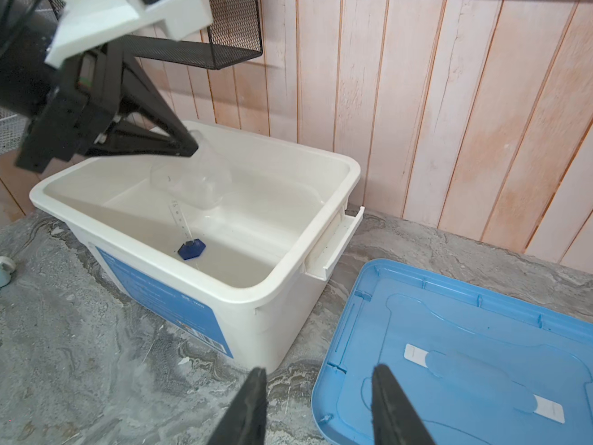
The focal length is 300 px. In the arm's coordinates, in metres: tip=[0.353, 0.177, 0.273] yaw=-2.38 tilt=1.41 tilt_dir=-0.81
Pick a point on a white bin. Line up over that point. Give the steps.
White bin: pixel (242, 295)
Where the gripper would land: below the image
Gap right in the image ~ -0.056 m
Gap up in the image ~ 0.103 m
Image right, in the arm's axes = (cos(yaw), sin(yaw)) = (cos(-2.38), sin(-2.38)) = (-0.724, -0.690)
Image up, in the arm's axes = (-sin(yaw), cos(yaw)) = (0.690, -0.724)
Move = gap right * image right + gap up * image up = -0.056 * (-0.724, -0.690) + 0.103 * (0.690, -0.724) = (0.112, -0.036) m
Target = tip + move = (0.353, 0.177) + (0.112, -0.036) = (0.465, 0.141) m
Length of the move = sqrt(0.112**2 + (-0.036)**2) = 0.118 m
Lined up already (within 0.02 m)? 0.118 >= 0.02, so no
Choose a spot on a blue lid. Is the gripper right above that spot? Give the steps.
Blue lid: pixel (525, 386)
Where the gripper would land: below the image
Gap right in the image ~ 0.232 m
Gap up in the image ~ 0.114 m
Image right, in the arm's axes = (cos(yaw), sin(yaw)) = (cos(-2.38), sin(-2.38)) = (-0.724, -0.690)
Image up, in the arm's axes = (-sin(yaw), cos(yaw)) = (0.690, -0.724)
Move = gap right * image right + gap up * image up = 0.232 * (-0.724, -0.690) + 0.114 * (0.690, -0.724) = (-0.089, -0.243) m
Target = tip + move = (0.353, 0.177) + (-0.089, -0.243) = (0.264, -0.066) m
Length of the move = sqrt((-0.089)**2 + (-0.243)**2) = 0.259 m
Lined up (within 0.02 m)? 0.259 >= 0.02, so no
